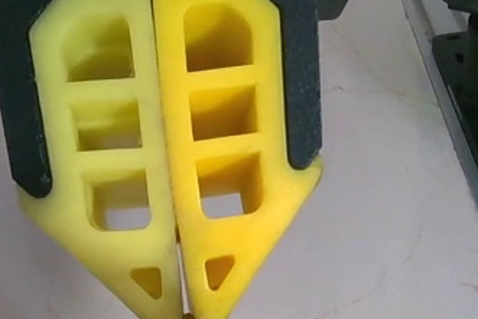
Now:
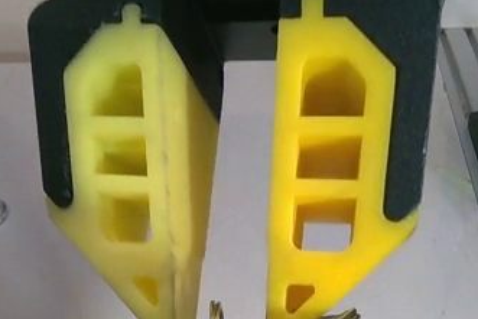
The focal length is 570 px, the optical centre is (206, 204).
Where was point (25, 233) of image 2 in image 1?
out of view
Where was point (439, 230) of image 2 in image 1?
[410, 157]
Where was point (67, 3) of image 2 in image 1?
moved
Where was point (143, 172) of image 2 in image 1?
moved
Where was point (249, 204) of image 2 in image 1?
hidden
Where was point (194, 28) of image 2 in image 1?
moved
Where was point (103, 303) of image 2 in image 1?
[80, 272]
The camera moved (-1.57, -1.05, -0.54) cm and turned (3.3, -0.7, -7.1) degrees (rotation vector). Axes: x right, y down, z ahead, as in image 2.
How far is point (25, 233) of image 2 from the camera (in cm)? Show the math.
Same point in image 1: out of view, so can't triangulate
Depth by eye ~ 44.3 cm
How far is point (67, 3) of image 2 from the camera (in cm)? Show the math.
Same point in image 1: it moved, so can't triangulate
Depth by eye ~ 10.5 cm
